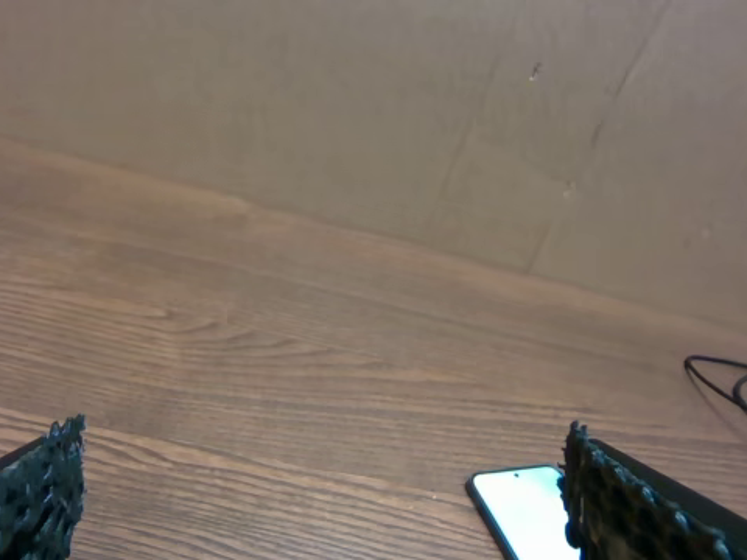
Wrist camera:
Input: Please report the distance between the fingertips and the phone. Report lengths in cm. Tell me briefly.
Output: approx 27 cm
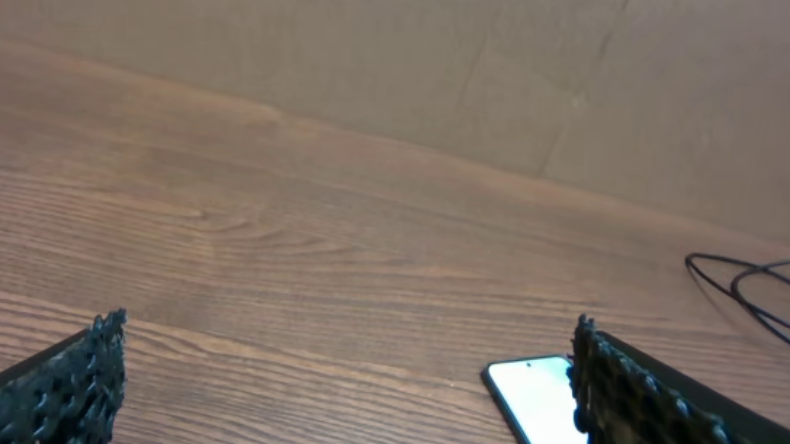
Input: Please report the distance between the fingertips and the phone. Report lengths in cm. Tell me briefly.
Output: approx 27 cm
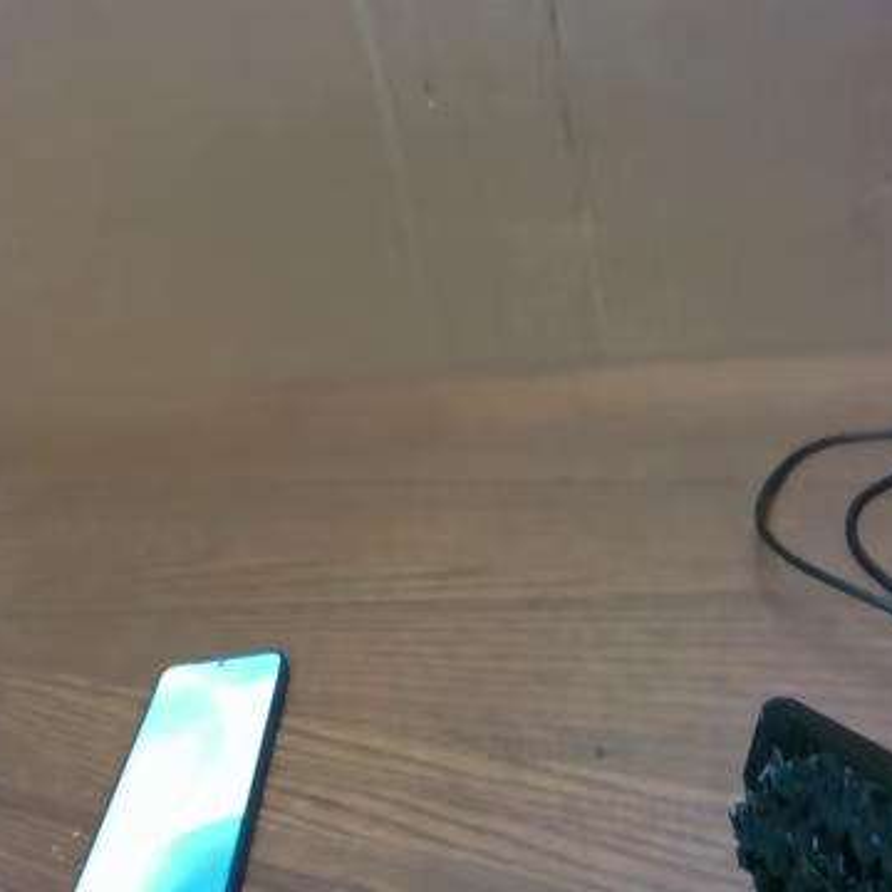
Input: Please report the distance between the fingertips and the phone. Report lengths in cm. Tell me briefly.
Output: approx 30 cm
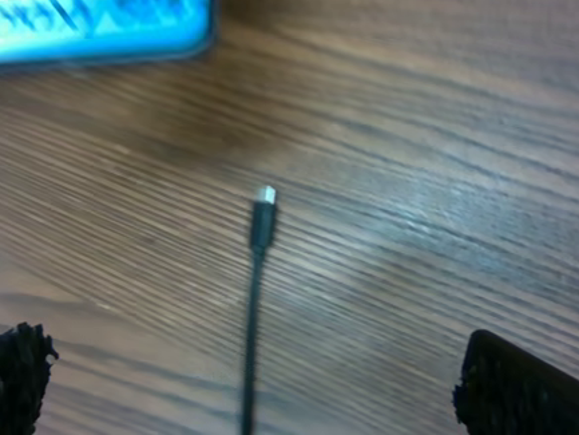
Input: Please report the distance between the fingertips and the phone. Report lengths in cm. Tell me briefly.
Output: approx 12 cm
